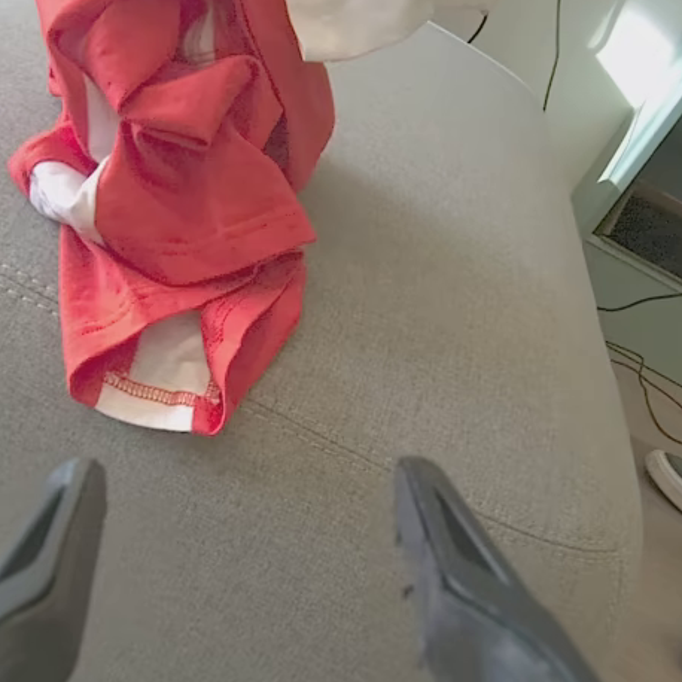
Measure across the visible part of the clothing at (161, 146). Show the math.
Physical size ≈ 12.0 cm
Endpoints: (51, 130), (312, 170)
Size in pixels = √((312 − 51)² + (170 − 130)²) = 264 px
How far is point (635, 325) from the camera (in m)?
1.406
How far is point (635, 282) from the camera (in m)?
1.373
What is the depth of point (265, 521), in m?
0.308
